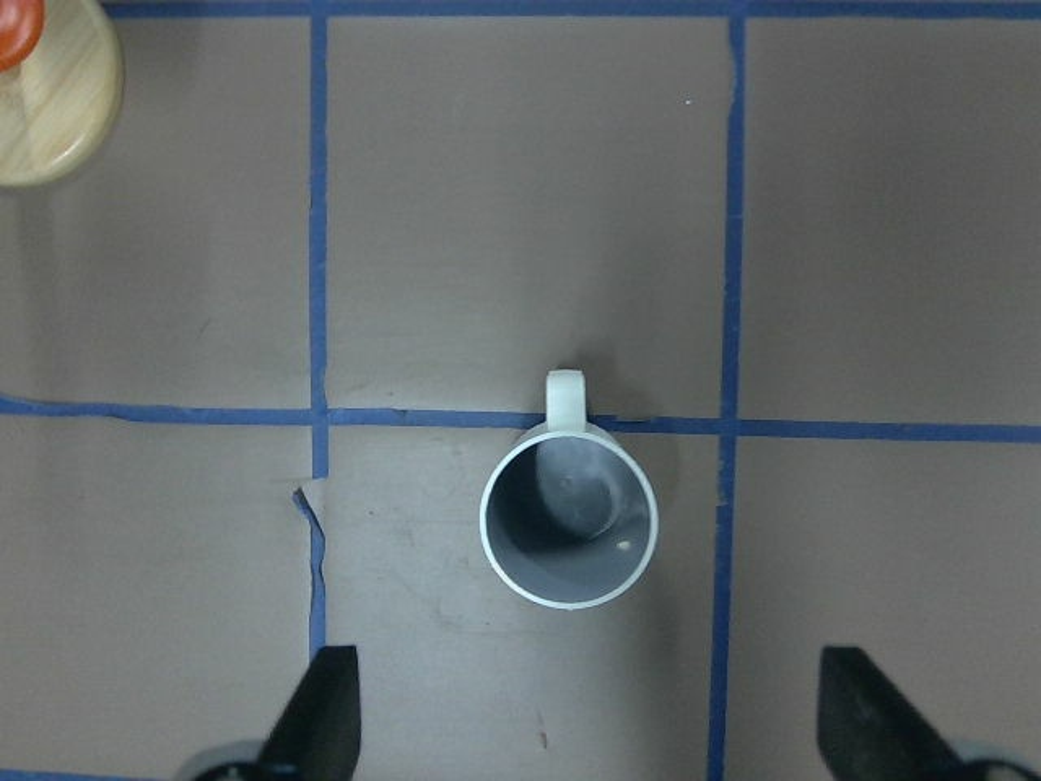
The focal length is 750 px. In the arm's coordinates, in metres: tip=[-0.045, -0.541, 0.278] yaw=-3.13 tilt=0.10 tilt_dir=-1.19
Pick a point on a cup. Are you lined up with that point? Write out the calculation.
Cup: at (570, 508)
Going straight down, the gripper lands at: (567, 479)
Offset right in the picture ≈ 0.001 m
Offset up in the picture ≈ -0.017 m
Picture right, in the arm's axes = (cos(yaw), sin(yaw)) = (cos(-3.13), sin(-3.13)) = (-1.000, -0.012)
Picture up, in the arm's axes = (-sin(yaw), cos(yaw)) = (0.012, -1.000)
Move = offset right × picture right + offset up × picture up = 0.001 × (-1.000, -0.012) + (-0.017) × (0.012, -1.000) = (-0.001, 0.017) m
New position = tip + move = (-0.045, -0.541) + (-0.001, 0.017) = (-0.046, -0.524) m
Distance to move = √((-0.001)² + 0.017²) = 0.017 m
Lined up (within 0.02 m)? 0.017 < 0.02, so yes
